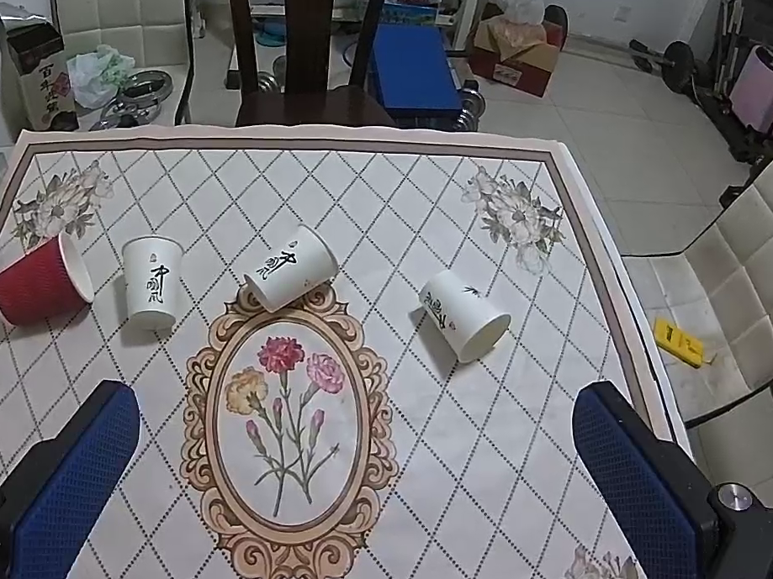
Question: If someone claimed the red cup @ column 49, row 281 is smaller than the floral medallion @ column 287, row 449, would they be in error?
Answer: No.

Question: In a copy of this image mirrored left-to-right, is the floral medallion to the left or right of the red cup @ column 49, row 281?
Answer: Left.

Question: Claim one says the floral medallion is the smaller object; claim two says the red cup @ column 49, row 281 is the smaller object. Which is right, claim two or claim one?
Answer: Claim two.

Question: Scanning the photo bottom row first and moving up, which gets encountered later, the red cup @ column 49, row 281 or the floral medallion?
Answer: The red cup.

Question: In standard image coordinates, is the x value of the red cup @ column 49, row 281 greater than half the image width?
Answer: No.

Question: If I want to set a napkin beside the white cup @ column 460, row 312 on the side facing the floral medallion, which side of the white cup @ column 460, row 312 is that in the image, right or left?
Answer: Left.

